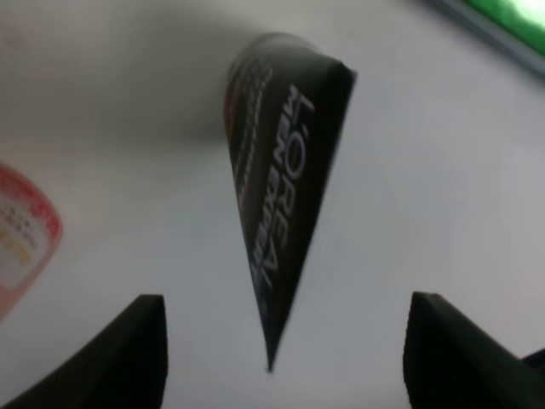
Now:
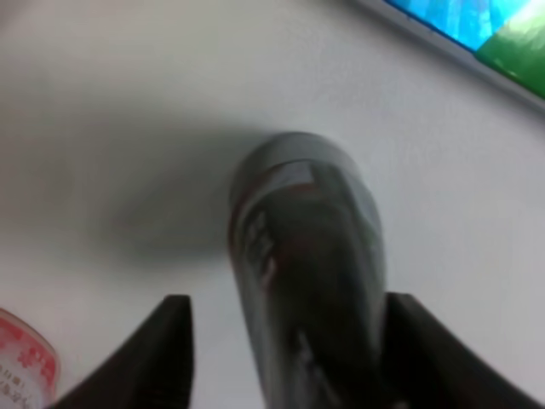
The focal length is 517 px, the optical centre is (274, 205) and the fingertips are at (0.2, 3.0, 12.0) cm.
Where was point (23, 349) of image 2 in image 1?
[33, 204]
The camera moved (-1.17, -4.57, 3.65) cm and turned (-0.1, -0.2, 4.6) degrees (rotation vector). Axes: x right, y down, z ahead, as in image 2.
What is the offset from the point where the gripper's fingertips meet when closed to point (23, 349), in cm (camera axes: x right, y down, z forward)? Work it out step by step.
Match in image 1: (33, 204)
Lens distortion: small
Corrected for the turn = (33, 204) rotated by (0.1, 0.2, -4.6) degrees = (36, 222)
Parallax in y = 222 - 349 = -127 px
Pixels from centre = 222 - 205 = 17 px
Depth = (focal length * move down - pixels from centre * move ahead) / parallax = (517 * (-4.57) - 17 * 3.65) / (-127) = (-2362.69 - 62.05) / (-127) = -2424.74 / (-127) = 19.1 cm
Right of the camera ≈ -9.1 cm
Down from the camera ≈ 5.3 cm
From the fingertips = (right, down, depth) - fingertips = (-9.1, 5.3, 19.1) - (0.2, 3.0, 12.0) = (-9.3, 2.3, 7.1) cm
Would closing now pinch that exact spot? no
